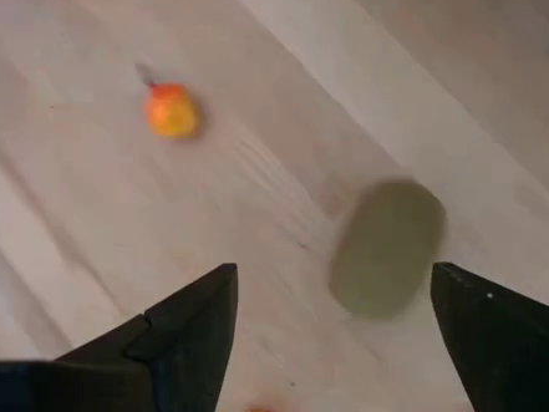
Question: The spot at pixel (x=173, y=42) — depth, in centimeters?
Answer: 26 cm

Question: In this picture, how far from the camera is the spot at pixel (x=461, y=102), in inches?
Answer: 8 in

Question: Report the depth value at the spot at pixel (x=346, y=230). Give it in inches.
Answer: 9 in

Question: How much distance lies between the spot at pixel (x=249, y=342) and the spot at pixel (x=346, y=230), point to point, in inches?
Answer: 4 in

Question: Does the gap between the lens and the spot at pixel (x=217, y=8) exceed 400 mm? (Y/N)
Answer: N

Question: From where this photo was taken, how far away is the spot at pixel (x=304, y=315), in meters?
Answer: 0.24 m

